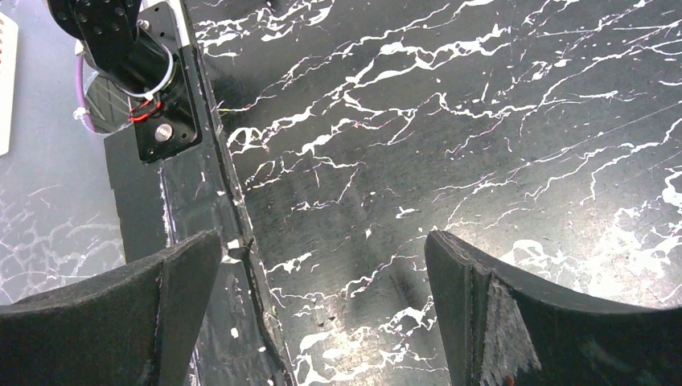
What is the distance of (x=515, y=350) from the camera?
0.077m

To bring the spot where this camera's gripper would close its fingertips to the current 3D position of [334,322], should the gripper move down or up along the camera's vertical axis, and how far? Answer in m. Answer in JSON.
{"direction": "down", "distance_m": 0.084}

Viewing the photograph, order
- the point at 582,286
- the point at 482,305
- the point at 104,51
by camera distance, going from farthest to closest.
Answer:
1. the point at 104,51
2. the point at 582,286
3. the point at 482,305

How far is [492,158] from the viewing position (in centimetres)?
28.6

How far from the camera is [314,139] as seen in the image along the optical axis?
0.325m

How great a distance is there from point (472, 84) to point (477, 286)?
255 mm

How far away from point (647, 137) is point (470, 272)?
26.4cm

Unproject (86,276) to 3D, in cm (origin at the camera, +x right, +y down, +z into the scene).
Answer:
(-25.4, 7.9, 34.3)

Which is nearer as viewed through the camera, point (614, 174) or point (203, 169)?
point (614, 174)

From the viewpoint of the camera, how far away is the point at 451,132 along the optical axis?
299 millimetres

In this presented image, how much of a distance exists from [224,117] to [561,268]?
32.7 cm

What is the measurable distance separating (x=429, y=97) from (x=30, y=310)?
304 mm

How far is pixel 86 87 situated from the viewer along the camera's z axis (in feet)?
1.349

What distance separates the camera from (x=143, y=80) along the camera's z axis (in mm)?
347

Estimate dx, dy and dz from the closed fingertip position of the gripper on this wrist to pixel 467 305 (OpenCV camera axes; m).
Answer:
(0.046, 0.015, -0.047)

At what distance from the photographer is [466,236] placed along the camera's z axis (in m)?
0.275

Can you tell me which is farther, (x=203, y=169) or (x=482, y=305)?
(x=203, y=169)

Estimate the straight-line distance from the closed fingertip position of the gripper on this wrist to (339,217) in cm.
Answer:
15.2

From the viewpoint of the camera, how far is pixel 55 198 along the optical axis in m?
0.379

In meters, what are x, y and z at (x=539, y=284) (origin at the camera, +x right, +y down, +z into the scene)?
(0.049, 0.022, 0.086)

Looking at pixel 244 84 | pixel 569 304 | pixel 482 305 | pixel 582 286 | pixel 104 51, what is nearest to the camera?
pixel 569 304

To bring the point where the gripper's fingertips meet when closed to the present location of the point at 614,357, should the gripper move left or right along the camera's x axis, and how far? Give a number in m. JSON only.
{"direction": "right", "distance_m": 0.051}

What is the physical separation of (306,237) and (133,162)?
0.689 ft

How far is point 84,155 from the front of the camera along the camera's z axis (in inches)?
15.12

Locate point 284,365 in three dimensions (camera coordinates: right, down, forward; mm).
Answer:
(-46, 137, 282)

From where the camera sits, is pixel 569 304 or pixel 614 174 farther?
pixel 614 174

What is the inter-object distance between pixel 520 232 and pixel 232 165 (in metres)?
0.261
